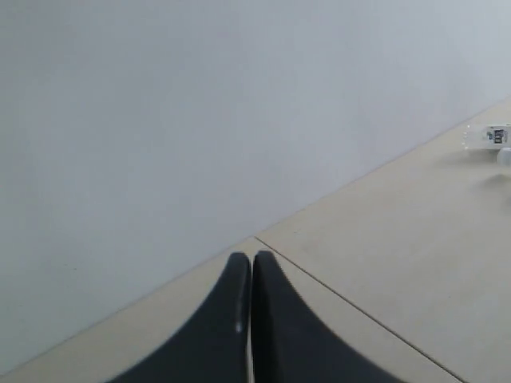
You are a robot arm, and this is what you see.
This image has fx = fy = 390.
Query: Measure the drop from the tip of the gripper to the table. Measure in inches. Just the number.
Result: 15
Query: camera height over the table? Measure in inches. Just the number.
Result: 17
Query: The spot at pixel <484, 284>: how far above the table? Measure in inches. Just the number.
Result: 0
